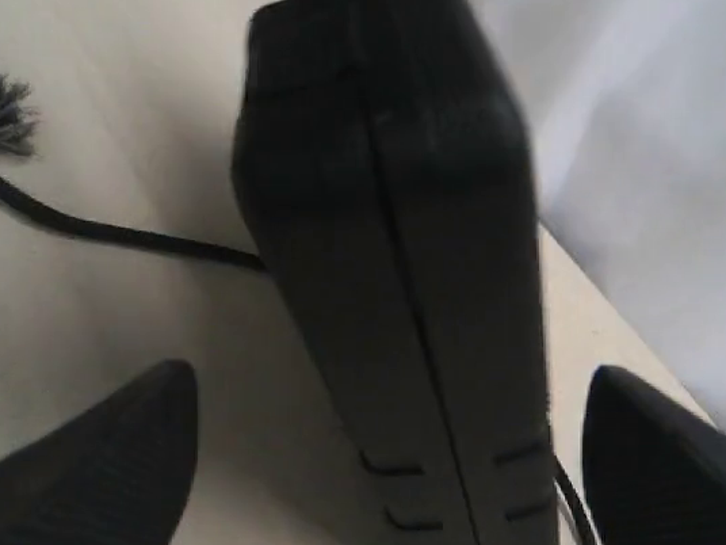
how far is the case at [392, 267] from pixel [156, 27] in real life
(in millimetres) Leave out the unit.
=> 377
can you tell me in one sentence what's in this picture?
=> a close-up of a black plastic block with cords near it, sitting on a pale surface between two dark gripper fingers.
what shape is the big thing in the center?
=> a long box with rounded corners
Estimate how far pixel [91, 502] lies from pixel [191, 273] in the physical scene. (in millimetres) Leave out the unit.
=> 240
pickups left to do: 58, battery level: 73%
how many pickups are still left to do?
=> 58 pickups
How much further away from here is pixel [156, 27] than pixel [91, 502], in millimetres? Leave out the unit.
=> 363
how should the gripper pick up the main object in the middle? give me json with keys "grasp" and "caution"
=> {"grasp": "close the fingers on its two opposite sides", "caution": "lift slowly so the cords don't snag or get pulled"}
